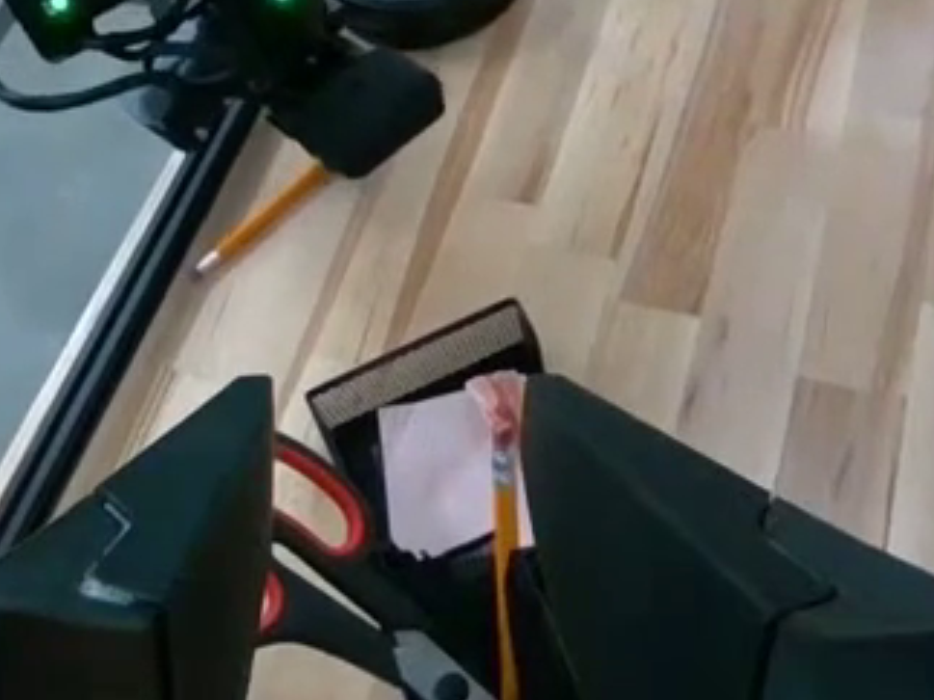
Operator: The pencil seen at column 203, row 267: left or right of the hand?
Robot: I'd say left.
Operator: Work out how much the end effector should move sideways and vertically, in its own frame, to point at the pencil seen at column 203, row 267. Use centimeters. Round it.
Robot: The sideways and vertical offset from the gripper's axis to the pencil seen at column 203, row 267 is 8 cm left and 13 cm down.
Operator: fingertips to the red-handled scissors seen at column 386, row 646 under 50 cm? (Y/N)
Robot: Y
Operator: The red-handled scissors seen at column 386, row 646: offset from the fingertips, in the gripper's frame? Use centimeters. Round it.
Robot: It's 1 cm right, 16 cm down and 15 cm forward.
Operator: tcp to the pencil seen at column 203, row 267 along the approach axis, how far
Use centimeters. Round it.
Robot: 40 cm forward.
